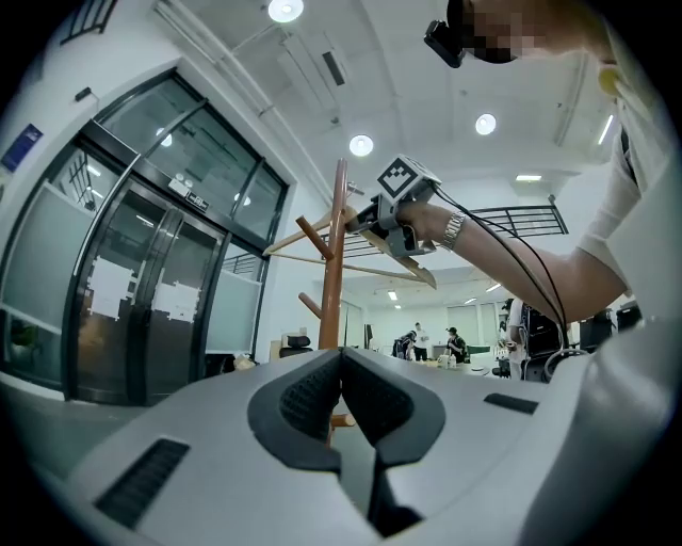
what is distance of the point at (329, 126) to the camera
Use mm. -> 3162
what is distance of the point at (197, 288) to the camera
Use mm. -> 1807
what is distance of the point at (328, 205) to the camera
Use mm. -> 4932
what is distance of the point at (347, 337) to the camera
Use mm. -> 6228
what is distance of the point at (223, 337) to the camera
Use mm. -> 2106
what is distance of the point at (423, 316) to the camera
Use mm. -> 6777
